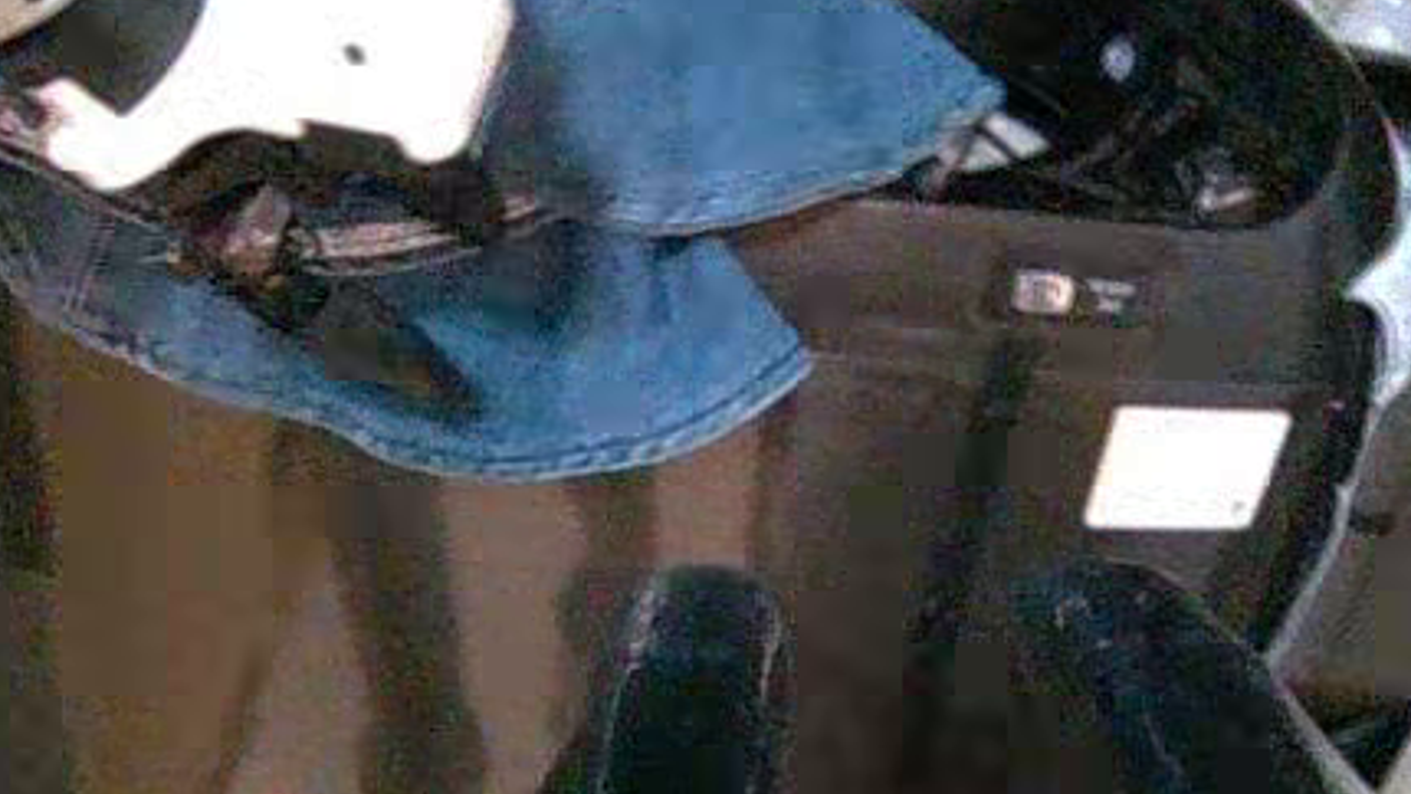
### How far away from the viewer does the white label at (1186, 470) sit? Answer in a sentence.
The camera is separated from the white label at (1186, 470) by 0.434 m.

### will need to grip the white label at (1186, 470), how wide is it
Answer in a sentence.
To grasp the white label at (1186, 470), the gripper must open about 0.060 m.

